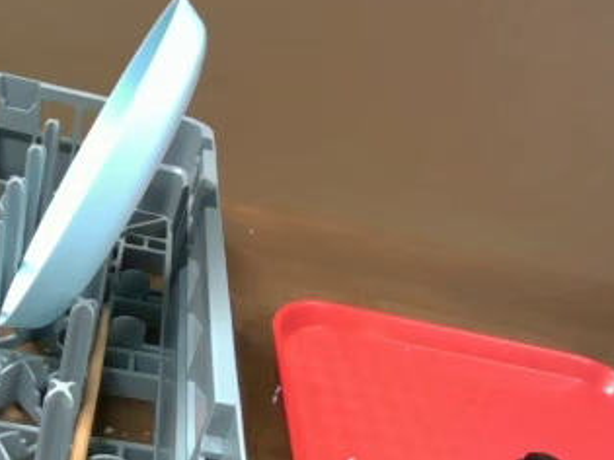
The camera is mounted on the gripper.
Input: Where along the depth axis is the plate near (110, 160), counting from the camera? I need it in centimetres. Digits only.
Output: 22.7
